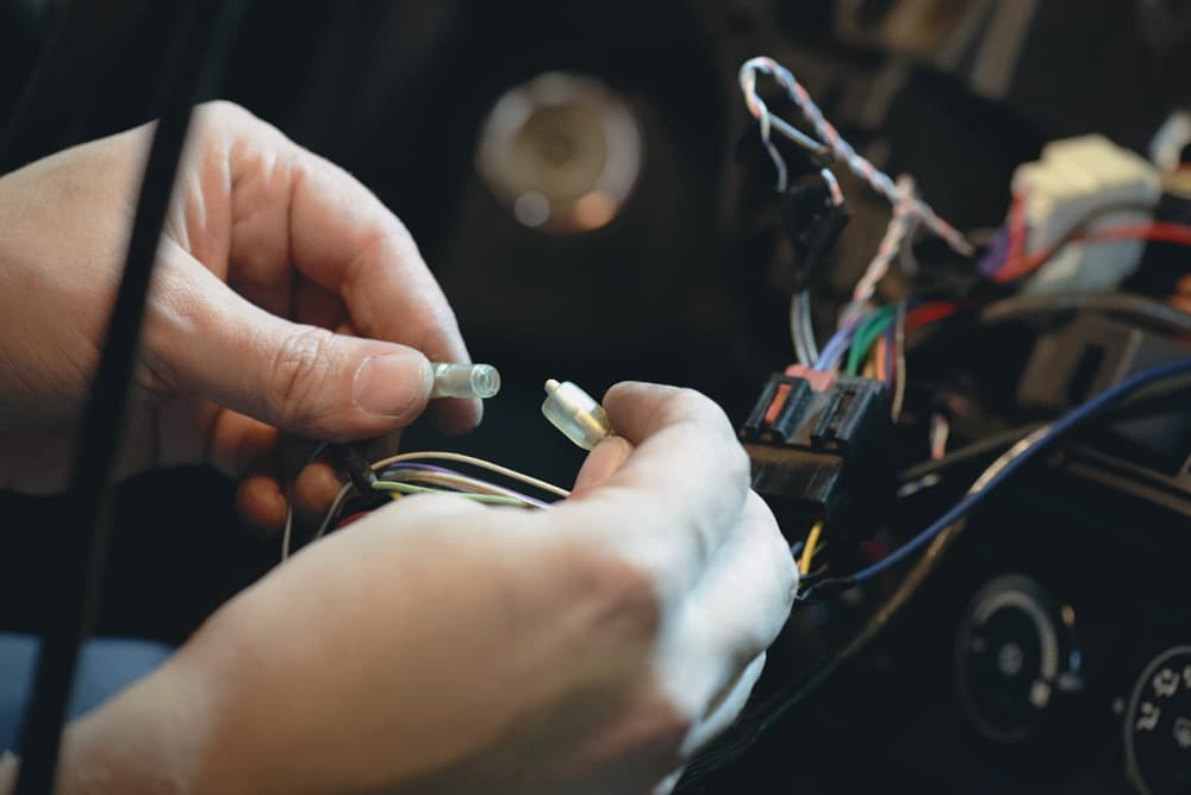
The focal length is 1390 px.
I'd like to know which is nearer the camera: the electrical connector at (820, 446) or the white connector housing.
The electrical connector.
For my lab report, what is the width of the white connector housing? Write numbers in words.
Five centimetres.
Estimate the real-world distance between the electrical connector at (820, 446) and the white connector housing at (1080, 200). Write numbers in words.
Seventeen centimetres.
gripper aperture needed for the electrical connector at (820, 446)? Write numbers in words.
Four centimetres.
